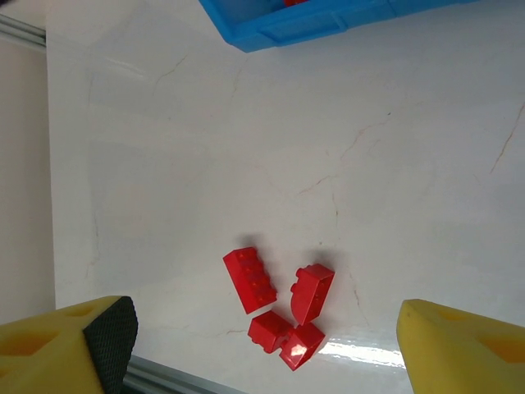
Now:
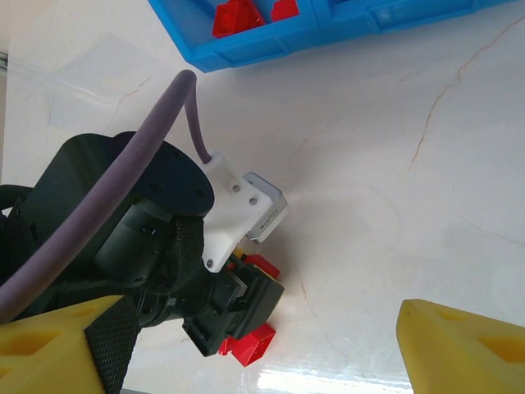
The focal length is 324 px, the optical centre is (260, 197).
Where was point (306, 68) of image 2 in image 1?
[364, 45]
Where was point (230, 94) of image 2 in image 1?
[274, 76]
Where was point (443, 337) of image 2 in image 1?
on the gripper
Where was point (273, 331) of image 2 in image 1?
[322, 334]
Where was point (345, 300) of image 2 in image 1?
hidden
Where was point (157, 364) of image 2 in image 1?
[202, 350]
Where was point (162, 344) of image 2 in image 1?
[207, 332]
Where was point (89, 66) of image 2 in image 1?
[125, 42]
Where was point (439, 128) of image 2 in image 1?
out of view
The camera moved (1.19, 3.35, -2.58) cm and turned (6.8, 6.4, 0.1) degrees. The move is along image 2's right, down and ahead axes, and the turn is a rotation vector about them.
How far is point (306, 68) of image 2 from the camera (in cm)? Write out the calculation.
Same point in image 1: (364, 45)
Lens distortion: small
Corrected for the turn = (364, 45) rotated by (-6.8, -6.4, -0.1) degrees = (321, 93)
Parallax in y = 93 - 68 = 25 px
Pixels from centre = 93 - 197 = -104 px
Depth = (focal length × move down - pixels from centre × move ahead) / parallax = (324 × 3.35 - (-104) × (-2.58)) / 25 = (1085.4 - 268.32) / 25 = 817.08 / 25 = 32.7 cm
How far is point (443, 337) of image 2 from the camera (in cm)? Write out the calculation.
Same point in image 1: it moves with the camera, so can't triangulate
Estimated depth ≈ 7.1 cm
